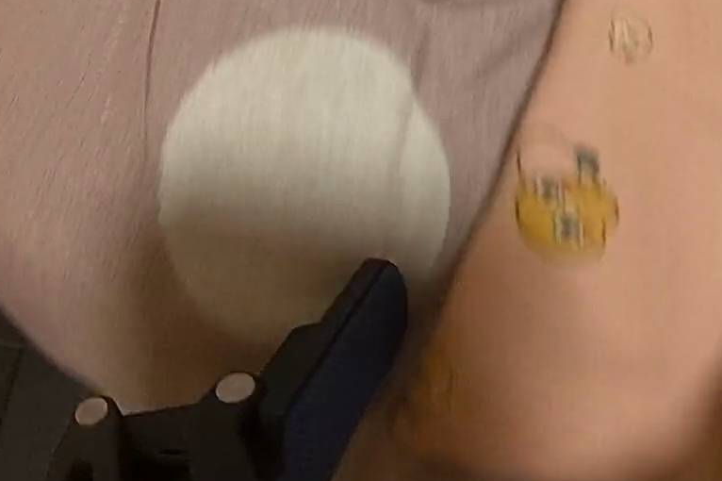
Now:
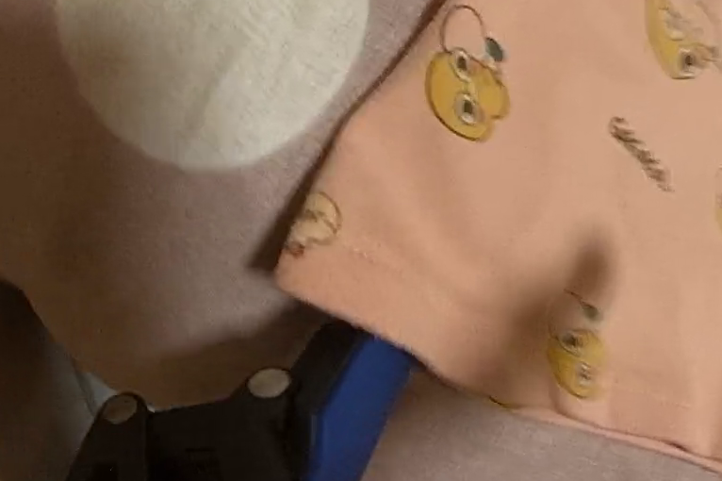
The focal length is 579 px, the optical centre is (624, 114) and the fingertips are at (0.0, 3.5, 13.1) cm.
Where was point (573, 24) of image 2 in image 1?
[668, 99]
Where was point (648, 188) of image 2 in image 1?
out of view
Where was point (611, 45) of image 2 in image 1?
out of view
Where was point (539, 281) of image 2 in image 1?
[709, 369]
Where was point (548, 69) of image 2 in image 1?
[654, 153]
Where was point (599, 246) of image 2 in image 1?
out of view
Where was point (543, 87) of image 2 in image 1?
[654, 174]
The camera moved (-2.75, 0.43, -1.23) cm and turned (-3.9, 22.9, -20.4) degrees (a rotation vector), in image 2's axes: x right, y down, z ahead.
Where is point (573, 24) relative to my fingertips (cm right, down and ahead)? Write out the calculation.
Same point in image 1: (668, 99)
Lens distortion: small
Corrected for the turn = (668, 99) rotated by (3.9, -22.9, 20.4) degrees = (445, 32)
Shift in x = 445 - 573 = -128 px
Pixels from centre = 445 - 624 = -179 px
Depth = (focal length * move right - pixels from centre * move ahead) / shift = (579 * (-2.75) - (-179) * (-1.23)) / (-128) = (-1592.25 - 220.17) / (-128) = -1812.42 / (-128) = 14.2 cm
Right of the camera = (x - centre x) * depth / focal length = (573 - 624) * 14.2 / 579 = -1.3 cm
Down from the camera = (y - centre y) * depth / focal length = (24 - 114) * 14.2 / 579 = -2.2 cm
Offset = (right, down, depth) - fingertips = (-1.3, -2.2, 14.2) - (0.0, 3.5, 13.1) = (-1.3, -5.7, 1.1) cm
Between the fingers? no
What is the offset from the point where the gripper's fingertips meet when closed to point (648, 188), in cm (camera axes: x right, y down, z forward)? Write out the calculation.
Same point in image 1: out of view, so can't triangulate
Depth by eye ~ 16.4 cm
Right of the camera = (x - centre x) * depth / focal length = (648 - 624) * 16.4 / 579 = 0.7 cm
Down from the camera = (y - centre y) * depth / focal length = (188 - 114) * 16.4 / 579 = 2.1 cm
Offset = (right, down, depth) - fingertips = (0.7, 2.1, 16.4) - (0.0, 3.5, 13.1) = (0.7, -1.4, 3.3) cm
Between the fingers? no
